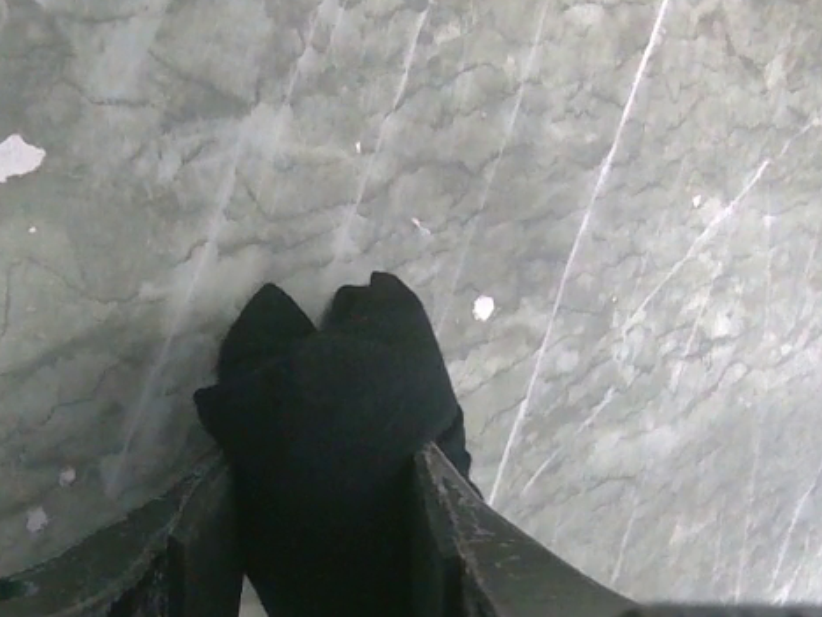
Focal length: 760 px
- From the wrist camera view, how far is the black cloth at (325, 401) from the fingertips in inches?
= 0.6
